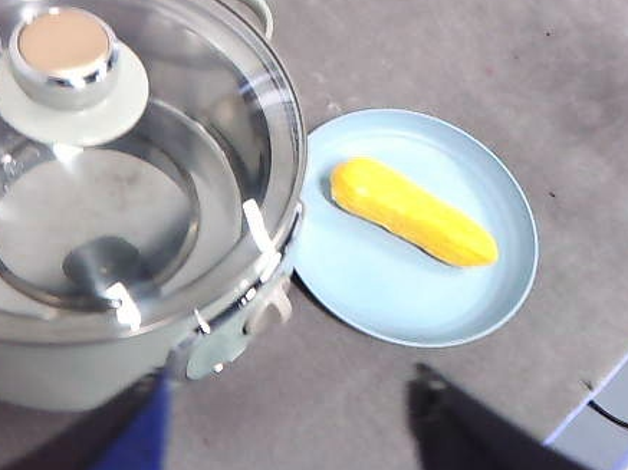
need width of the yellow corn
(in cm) About 3.9 cm
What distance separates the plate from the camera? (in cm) About 47.5 cm
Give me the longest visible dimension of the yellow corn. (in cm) About 13.5 cm
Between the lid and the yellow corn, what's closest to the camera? The lid
